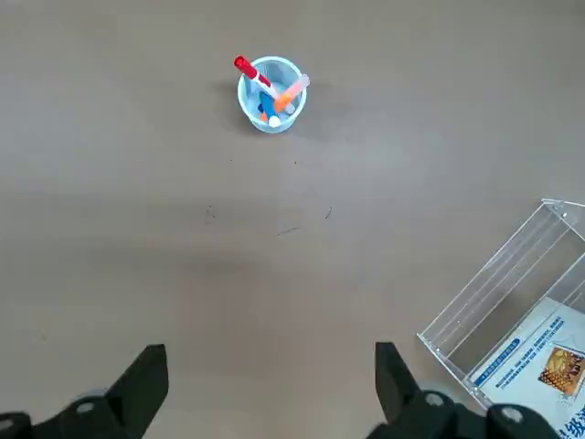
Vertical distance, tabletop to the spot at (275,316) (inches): 0.0
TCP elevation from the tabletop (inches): 17.0
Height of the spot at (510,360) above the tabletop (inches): 4.4
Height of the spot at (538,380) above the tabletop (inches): 6.1
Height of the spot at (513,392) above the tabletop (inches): 5.6
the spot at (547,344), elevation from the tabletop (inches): 5.2
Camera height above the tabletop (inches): 22.8
